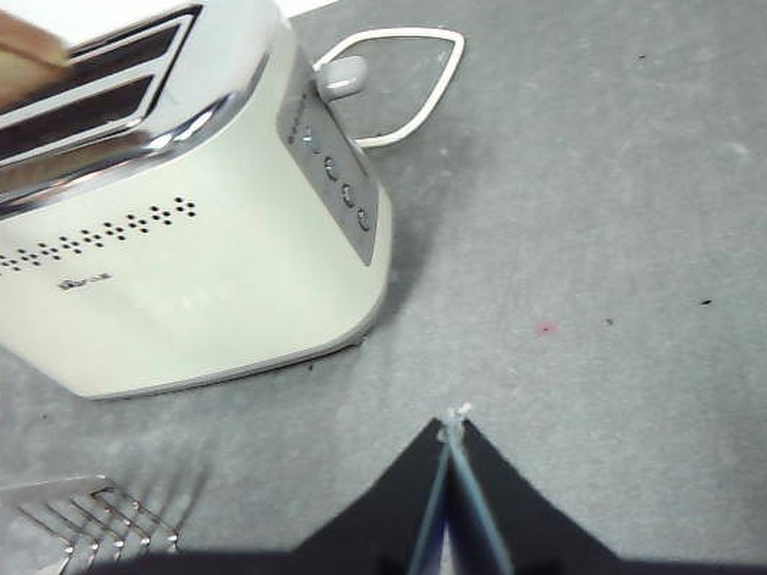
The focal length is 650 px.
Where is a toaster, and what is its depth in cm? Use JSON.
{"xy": [193, 220], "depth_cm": 31.4}
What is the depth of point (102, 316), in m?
0.364
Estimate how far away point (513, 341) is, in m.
0.382
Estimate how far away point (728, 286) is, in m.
0.356
